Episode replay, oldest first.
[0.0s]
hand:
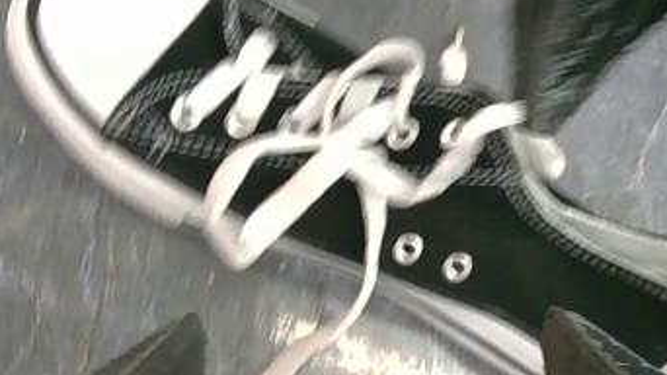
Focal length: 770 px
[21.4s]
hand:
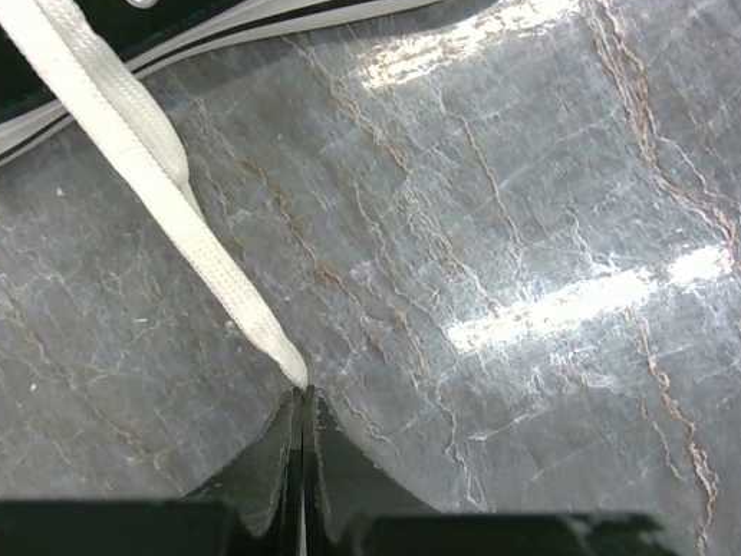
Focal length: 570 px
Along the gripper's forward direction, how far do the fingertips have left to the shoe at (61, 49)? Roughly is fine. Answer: ~42 mm
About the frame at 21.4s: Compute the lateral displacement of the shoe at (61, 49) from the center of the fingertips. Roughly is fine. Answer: left 52 mm
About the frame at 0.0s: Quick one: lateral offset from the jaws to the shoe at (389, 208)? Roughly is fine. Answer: right 4 mm
